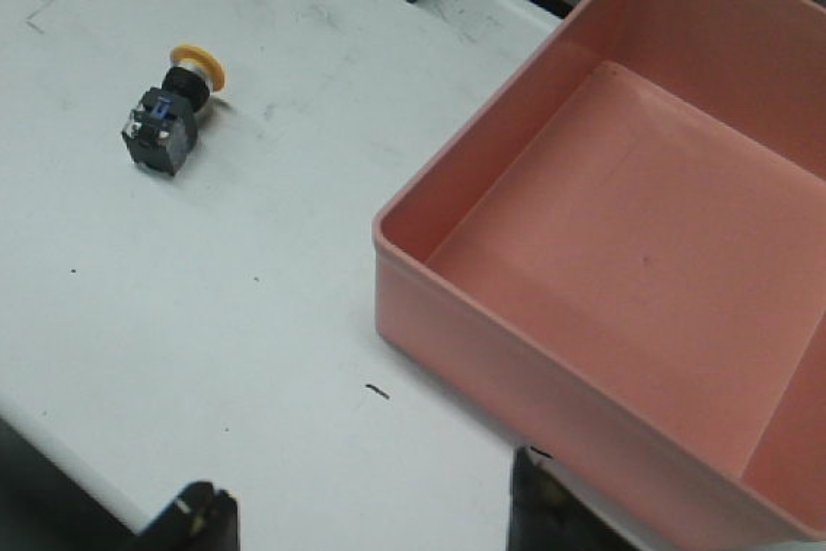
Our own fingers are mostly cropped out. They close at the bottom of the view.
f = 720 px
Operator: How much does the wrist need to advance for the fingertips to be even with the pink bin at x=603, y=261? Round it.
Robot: 0.35 m
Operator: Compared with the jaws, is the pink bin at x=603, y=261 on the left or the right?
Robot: right
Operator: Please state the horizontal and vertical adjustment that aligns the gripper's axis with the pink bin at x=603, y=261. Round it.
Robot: right 0.15 m and down 0.05 m
